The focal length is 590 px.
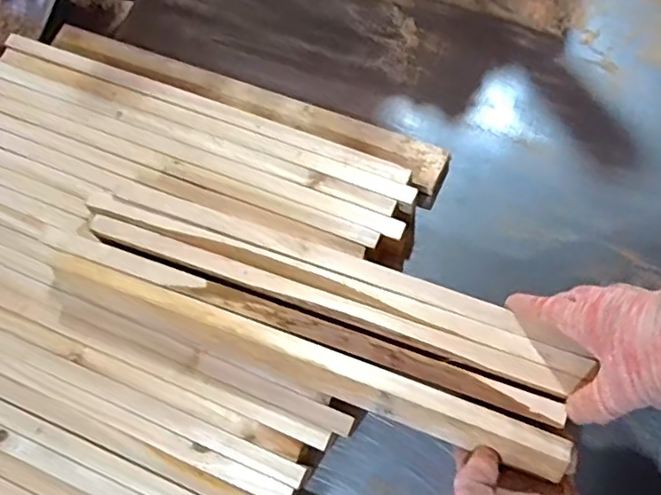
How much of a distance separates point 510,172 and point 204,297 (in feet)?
1.128

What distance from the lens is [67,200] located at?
2.026 feet

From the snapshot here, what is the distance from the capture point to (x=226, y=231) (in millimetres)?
533

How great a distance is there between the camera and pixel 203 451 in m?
0.523

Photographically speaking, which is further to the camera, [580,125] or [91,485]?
[580,125]

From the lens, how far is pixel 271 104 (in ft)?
2.177

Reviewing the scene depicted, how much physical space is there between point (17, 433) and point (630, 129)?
681 millimetres

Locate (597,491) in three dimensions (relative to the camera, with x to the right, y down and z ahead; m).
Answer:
(0.243, 0.222, 0.523)

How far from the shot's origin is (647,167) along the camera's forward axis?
60.1 cm

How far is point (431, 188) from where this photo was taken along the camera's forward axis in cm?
61.1

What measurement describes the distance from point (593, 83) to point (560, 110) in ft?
0.165

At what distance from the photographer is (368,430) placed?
0.559 metres

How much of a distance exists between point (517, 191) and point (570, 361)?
0.214 m

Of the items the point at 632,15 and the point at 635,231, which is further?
the point at 632,15

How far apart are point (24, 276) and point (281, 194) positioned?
0.873 feet

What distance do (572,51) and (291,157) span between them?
0.347m

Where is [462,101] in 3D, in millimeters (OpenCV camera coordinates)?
(151, -167, 664)

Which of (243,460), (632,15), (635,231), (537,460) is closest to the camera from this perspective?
(537,460)

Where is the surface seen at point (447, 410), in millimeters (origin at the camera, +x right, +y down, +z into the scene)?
(94, 131, 467)

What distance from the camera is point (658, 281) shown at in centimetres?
56.5

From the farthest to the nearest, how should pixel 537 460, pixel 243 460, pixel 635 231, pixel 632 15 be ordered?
pixel 632 15
pixel 635 231
pixel 243 460
pixel 537 460

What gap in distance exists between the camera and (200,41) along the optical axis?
2.340ft

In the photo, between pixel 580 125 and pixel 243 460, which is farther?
pixel 580 125
